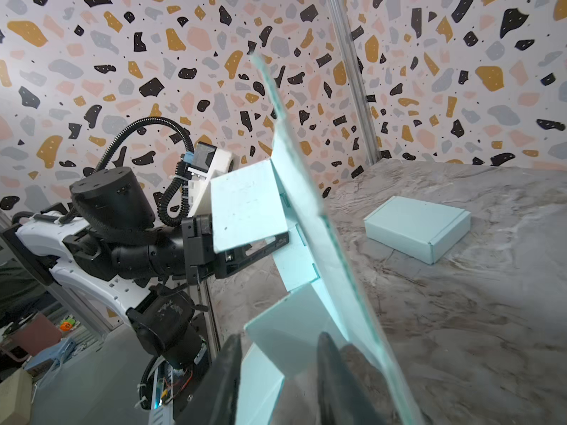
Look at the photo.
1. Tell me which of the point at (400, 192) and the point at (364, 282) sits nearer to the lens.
the point at (364, 282)
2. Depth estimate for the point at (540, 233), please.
378 mm
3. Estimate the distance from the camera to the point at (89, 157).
586 mm
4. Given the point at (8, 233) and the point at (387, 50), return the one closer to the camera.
the point at (8, 233)
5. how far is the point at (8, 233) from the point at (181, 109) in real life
434 mm
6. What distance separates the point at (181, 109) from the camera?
646 mm
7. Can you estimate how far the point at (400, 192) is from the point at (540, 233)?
281 mm
